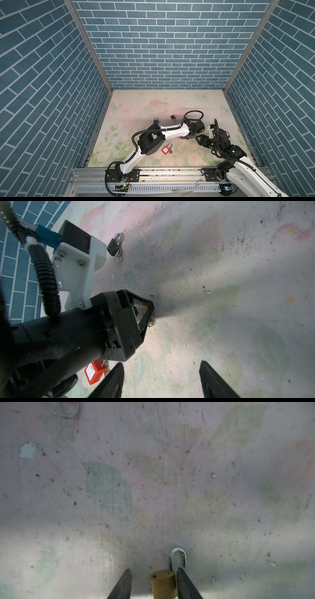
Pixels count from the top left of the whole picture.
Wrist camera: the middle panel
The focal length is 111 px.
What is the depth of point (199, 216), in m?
0.176
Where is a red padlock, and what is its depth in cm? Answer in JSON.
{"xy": [95, 373], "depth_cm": 24.4}
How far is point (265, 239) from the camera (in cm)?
13.3
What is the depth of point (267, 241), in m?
0.131
